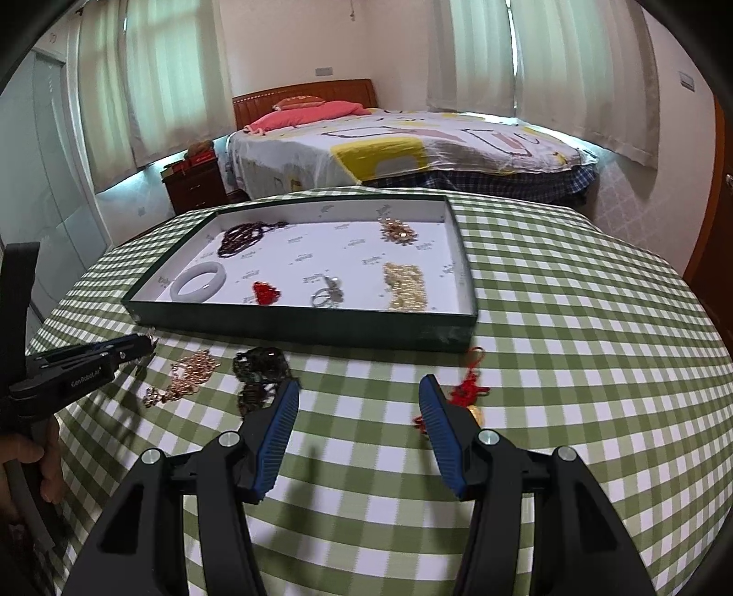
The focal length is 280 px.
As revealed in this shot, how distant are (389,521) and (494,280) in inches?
8.35

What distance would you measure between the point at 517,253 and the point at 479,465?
271 millimetres

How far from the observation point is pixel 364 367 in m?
0.180

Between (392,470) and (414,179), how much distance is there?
58.8 centimetres

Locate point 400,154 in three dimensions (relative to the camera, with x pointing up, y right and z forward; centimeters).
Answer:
(33.9, 9.1, 51.8)

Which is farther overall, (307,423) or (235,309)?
(235,309)

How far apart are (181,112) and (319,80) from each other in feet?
4.215

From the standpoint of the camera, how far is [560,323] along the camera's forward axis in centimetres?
18.5

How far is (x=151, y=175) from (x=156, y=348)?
2473 millimetres

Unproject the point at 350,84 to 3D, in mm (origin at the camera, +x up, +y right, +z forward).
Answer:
(2240, -64, 2041)

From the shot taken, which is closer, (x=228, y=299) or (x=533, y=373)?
(x=533, y=373)

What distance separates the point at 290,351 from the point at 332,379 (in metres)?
0.040

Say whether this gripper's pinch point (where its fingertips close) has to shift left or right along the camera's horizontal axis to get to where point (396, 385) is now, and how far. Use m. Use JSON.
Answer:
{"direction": "right", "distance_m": 0.023}

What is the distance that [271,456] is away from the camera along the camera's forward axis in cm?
7.3

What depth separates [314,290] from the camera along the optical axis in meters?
0.244

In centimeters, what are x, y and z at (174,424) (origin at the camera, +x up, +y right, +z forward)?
(-7.6, -12.7, 15.4)

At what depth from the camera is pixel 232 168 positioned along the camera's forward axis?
188.3 centimetres

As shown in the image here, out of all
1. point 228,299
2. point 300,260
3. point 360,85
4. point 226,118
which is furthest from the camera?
point 360,85

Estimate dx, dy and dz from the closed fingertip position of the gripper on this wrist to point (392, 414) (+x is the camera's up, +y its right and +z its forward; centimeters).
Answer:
(-2.0, 1.9, 2.4)

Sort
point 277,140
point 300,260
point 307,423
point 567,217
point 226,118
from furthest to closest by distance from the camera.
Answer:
1. point 226,118
2. point 277,140
3. point 567,217
4. point 300,260
5. point 307,423

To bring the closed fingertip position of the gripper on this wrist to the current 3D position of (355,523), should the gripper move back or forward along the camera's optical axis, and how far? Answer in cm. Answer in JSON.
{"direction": "back", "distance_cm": 2.1}

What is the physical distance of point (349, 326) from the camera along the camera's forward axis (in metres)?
0.177

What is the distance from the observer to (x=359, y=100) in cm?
217.3

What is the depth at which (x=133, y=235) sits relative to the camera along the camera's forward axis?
1.875 m

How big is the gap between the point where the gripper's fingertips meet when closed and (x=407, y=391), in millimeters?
46

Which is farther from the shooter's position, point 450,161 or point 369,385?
point 450,161

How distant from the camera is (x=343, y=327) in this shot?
179 mm
